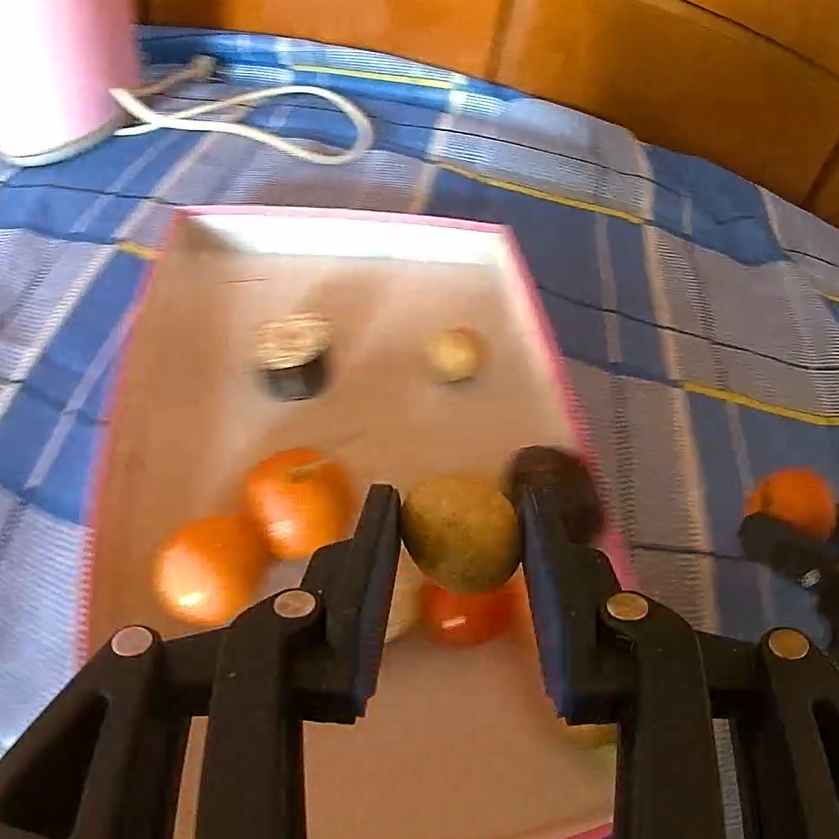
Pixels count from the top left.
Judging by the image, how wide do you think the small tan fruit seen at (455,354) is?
It's about 2.6cm across.
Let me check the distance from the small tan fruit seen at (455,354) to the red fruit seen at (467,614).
I'd say 12.0cm.
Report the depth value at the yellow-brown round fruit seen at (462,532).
It's 10.9cm away.
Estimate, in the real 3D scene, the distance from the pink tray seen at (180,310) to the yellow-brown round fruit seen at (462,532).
It comes to 20.3cm.
